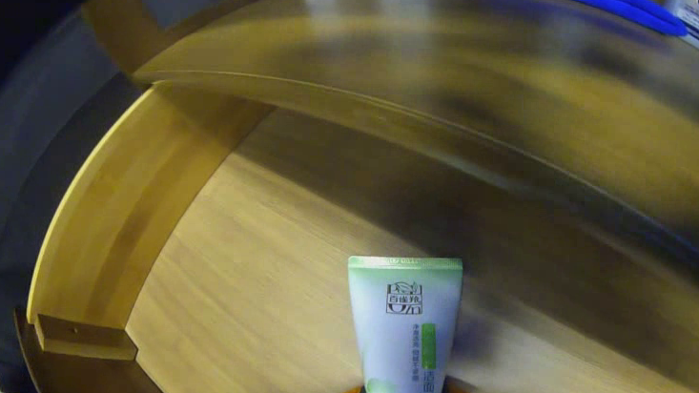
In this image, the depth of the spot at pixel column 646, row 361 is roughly 92 mm.
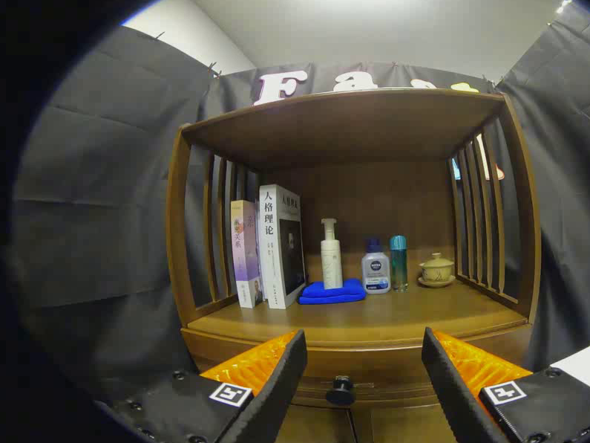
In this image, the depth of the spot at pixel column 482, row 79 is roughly 1067 mm.
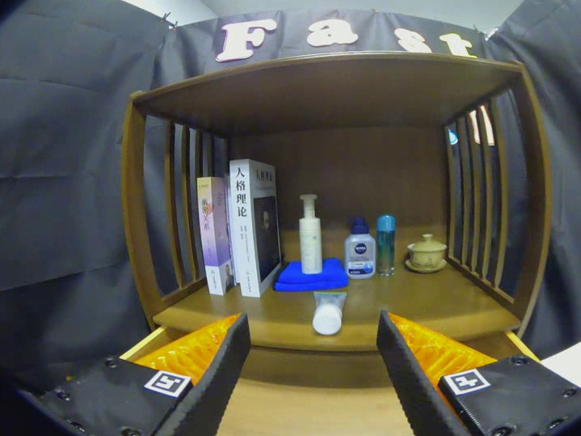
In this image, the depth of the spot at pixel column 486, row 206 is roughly 350 mm.
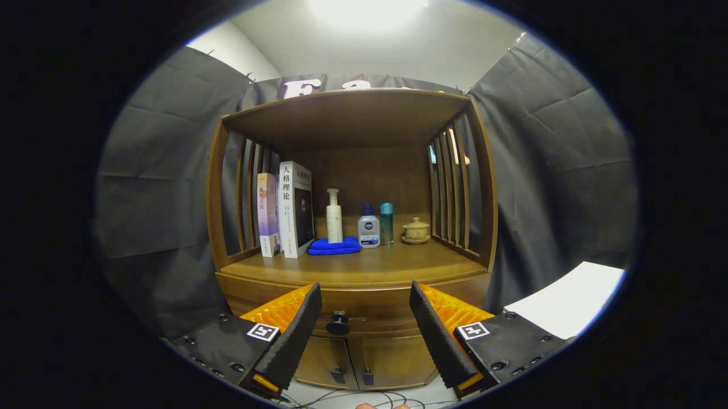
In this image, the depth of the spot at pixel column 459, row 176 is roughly 415 mm.
